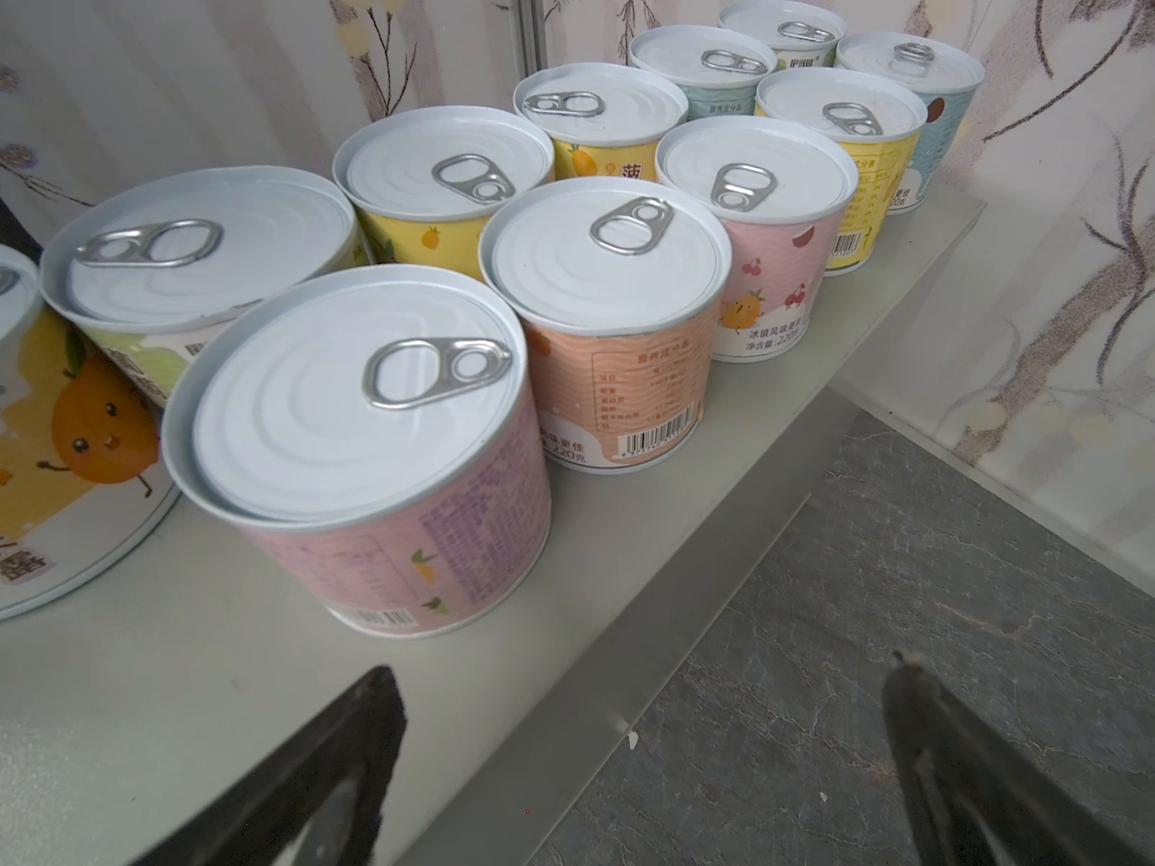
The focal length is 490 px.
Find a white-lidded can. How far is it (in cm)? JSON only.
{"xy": [606, 257], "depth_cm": 14.8}
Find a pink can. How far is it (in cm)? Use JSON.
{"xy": [351, 422], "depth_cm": 10.7}
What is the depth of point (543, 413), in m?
0.155
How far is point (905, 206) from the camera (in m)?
0.282
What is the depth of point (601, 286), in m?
0.139
